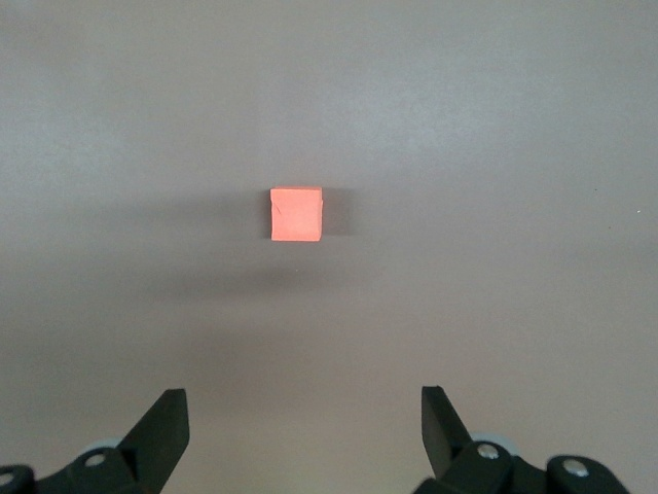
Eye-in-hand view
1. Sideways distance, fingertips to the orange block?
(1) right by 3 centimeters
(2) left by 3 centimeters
2
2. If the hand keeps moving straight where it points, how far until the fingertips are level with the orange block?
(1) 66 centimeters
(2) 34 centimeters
2
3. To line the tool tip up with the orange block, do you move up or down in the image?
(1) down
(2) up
2
